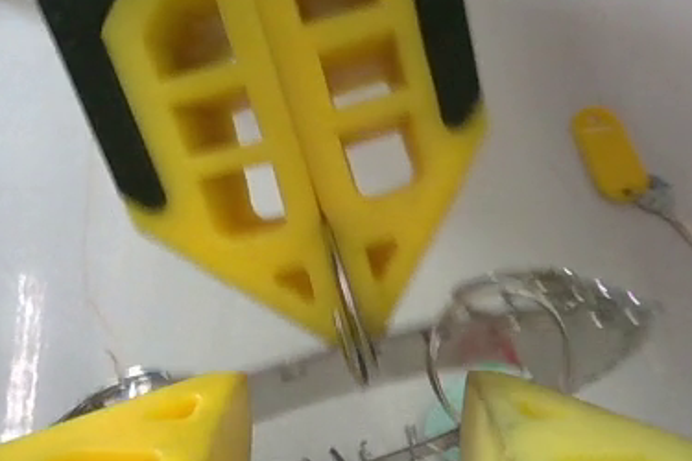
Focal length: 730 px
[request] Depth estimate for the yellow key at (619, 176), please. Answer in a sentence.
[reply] The yellow key at (619, 176) is at a depth of 0.300 meters.
